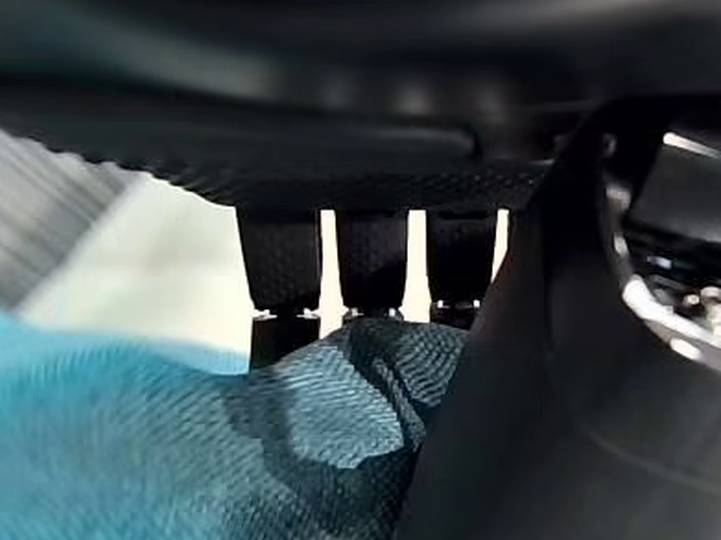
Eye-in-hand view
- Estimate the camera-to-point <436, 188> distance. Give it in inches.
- Roughly 3.5 inches.
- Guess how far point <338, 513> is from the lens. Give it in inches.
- It's about 3.8 inches away.
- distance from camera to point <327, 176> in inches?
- Its depth is about 3.3 inches.
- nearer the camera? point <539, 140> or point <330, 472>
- Point <539, 140> is in front.
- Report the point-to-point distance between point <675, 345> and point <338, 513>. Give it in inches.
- Best guess: 2.6 inches.
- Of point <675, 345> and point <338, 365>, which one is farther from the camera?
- The farther one is point <338, 365>.
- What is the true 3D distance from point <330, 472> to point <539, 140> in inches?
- 2.6 inches or so.
